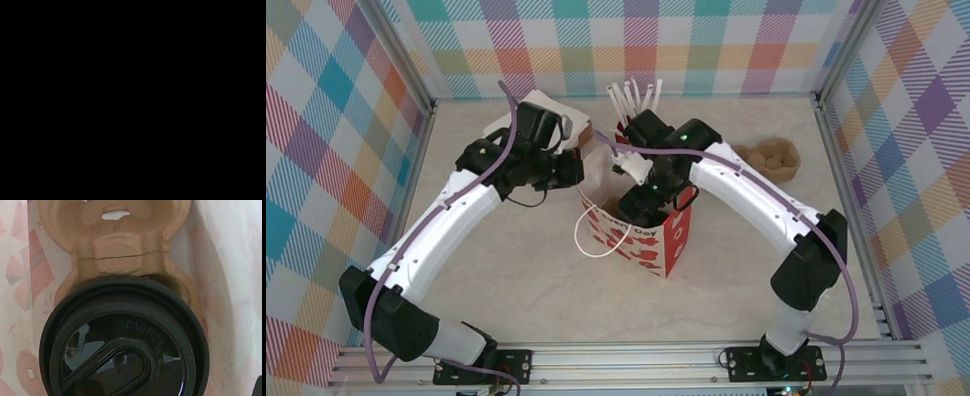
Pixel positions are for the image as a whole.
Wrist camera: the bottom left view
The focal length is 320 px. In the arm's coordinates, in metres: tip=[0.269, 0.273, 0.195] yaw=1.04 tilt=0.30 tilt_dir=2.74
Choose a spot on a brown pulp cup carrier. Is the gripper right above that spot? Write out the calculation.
Brown pulp cup carrier: at (111, 254)
Where the gripper would land: (100, 326)
Offset right in the image ≈ 0.007 m
Offset up in the image ≈ 0.028 m
Image right, in the arm's axes = (cos(yaw), sin(yaw)) = (cos(1.04), sin(1.04)) = (0.506, 0.862)
Image up, in the arm's axes = (-sin(yaw), cos(yaw)) = (-0.862, 0.506)
Move = offset right × image right + offset up × image up = 0.007 × (0.506, 0.862) + 0.028 × (-0.862, 0.506) = (-0.021, 0.020) m
Target = tip + move = (0.269, 0.273) + (-0.021, 0.020) = (0.248, 0.293) m
Distance to move = √((-0.021)² + 0.020²) = 0.029 m
Lined up (within 0.02 m)? 0.029 ≥ 0.02, so no
